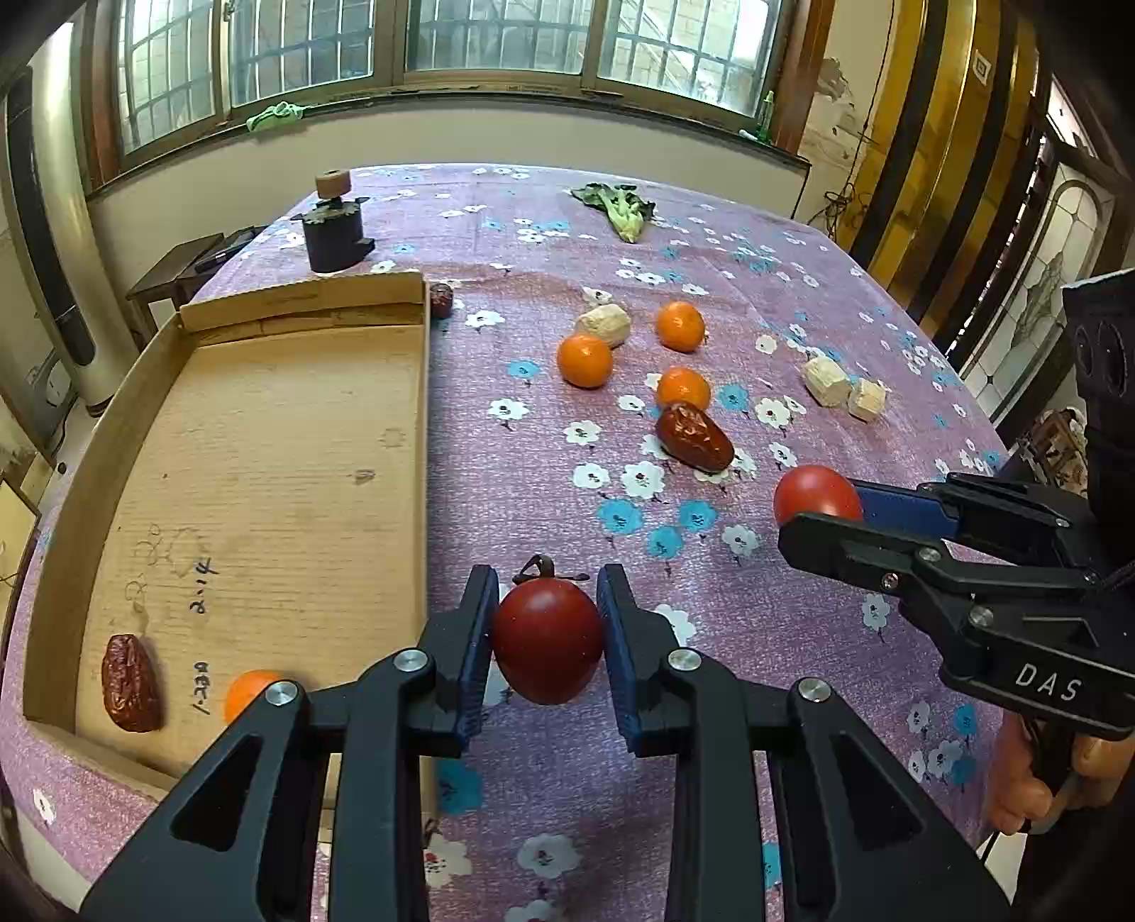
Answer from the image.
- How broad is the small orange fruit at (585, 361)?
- About 1.3 inches.
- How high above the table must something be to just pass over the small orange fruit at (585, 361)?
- About 1.1 inches.
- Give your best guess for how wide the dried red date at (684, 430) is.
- About 1.1 inches.
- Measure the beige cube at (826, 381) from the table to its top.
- About 1.0 inches.
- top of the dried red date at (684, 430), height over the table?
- About 1.0 inches.
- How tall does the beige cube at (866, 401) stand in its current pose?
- About 1.0 inches.
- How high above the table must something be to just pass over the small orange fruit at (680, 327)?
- About 1.1 inches.
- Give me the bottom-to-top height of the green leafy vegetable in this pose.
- About 1.0 inches.
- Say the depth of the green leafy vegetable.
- About 17.3 inches.
